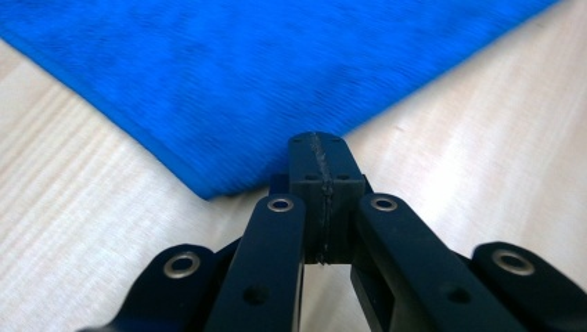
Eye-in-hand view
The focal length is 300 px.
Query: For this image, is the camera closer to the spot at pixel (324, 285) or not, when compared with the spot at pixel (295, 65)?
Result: yes
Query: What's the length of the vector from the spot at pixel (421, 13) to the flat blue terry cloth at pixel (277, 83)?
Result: 0.082 meters
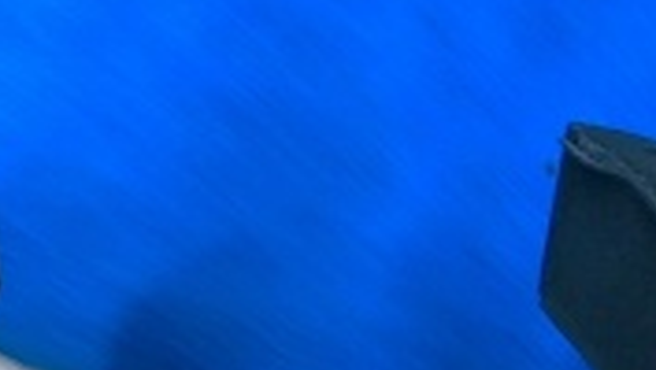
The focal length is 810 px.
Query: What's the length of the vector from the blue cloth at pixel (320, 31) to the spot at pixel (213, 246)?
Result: 0.048 meters
